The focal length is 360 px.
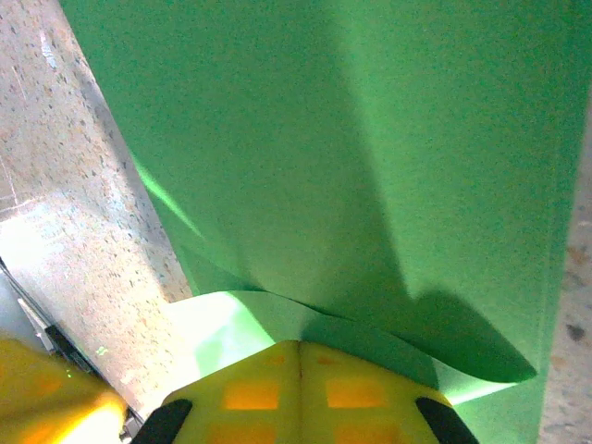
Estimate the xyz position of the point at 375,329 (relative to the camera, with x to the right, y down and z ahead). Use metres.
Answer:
(0.015, 0.021, 0.072)

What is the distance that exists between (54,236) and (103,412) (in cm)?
18.2

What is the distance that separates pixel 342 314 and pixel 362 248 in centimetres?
1.9

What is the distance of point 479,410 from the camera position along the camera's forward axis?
63 millimetres

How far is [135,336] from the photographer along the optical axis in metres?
0.199

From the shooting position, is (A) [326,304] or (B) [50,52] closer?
(A) [326,304]

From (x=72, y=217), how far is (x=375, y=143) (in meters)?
0.177

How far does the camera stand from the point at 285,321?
0.300 ft

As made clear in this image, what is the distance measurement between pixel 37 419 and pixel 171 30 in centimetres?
8.7

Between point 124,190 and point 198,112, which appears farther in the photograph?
point 124,190

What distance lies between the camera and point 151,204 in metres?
0.114

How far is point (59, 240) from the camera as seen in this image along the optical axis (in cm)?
22.0

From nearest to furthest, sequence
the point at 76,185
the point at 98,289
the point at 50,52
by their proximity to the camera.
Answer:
the point at 50,52, the point at 76,185, the point at 98,289

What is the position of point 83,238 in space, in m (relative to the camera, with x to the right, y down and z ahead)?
(-0.108, 0.006, 0.182)

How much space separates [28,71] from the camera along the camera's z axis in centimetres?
13.4

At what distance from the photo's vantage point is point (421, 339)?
65mm

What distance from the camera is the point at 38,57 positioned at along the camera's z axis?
122 millimetres
